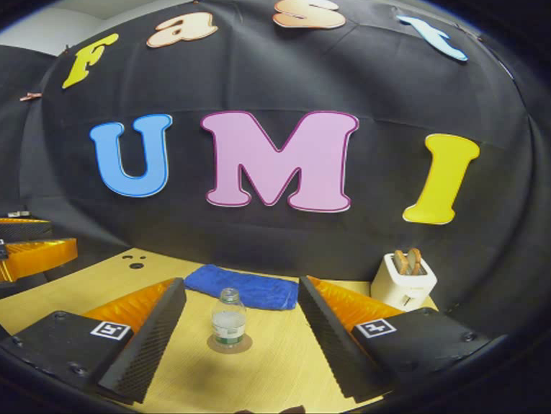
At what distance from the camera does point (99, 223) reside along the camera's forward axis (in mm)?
618

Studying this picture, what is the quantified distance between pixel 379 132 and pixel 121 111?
808mm

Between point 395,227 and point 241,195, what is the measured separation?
0.468 metres

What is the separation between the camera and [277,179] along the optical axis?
0.566m

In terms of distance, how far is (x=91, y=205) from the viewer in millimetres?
584

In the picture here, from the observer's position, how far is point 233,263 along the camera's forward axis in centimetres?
72.2

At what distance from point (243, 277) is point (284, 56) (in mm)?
759

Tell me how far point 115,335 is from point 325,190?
555mm

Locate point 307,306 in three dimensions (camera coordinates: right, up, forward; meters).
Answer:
(0.023, -0.070, 0.124)

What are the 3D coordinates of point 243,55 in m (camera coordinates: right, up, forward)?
(-0.059, 0.456, 0.431)

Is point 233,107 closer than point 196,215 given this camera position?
Yes

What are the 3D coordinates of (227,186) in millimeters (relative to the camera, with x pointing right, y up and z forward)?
(-133, 65, 597)

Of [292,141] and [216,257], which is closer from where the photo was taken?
[292,141]

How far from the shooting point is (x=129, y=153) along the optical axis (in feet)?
1.980

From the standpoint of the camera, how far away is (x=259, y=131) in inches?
20.35

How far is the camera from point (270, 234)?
0.648m

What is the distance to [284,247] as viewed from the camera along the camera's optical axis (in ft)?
2.174

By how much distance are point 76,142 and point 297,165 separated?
30.15 inches

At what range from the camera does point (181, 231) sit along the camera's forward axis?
2.285 ft

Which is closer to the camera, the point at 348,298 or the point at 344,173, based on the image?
the point at 348,298

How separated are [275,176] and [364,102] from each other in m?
0.329
